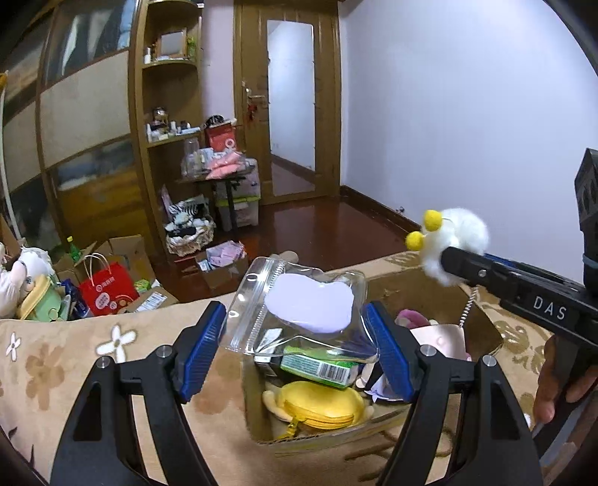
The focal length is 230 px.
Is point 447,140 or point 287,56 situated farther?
point 287,56

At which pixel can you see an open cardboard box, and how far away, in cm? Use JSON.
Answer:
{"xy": [482, 322], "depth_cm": 17.5}

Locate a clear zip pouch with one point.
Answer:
(299, 310)

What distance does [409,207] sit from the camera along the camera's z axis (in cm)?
145.6

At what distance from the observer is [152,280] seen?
1029 mm

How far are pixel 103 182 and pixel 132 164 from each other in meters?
0.228

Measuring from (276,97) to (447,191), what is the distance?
4.780ft

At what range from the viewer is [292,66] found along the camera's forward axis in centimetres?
148.5

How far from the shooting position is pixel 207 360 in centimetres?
8.1

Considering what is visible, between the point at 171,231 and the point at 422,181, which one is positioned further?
the point at 422,181

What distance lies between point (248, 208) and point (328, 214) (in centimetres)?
67.7

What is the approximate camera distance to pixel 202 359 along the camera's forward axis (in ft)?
0.249

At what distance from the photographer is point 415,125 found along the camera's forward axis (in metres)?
1.189

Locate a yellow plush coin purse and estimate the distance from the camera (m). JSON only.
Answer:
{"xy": [318, 406], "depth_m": 0.170}

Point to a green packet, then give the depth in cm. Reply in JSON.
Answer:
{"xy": [318, 368], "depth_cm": 20.5}

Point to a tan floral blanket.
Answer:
(56, 359)

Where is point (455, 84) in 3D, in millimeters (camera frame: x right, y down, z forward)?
(872, -875, 797)

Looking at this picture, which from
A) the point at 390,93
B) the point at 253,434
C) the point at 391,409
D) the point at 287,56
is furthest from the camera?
the point at 287,56

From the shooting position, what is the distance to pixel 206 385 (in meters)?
0.236

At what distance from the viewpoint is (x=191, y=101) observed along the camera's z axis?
1.066 m

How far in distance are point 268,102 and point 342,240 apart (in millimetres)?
1207

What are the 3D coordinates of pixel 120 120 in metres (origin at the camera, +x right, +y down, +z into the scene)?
(-0.867, -0.614, 0.767)
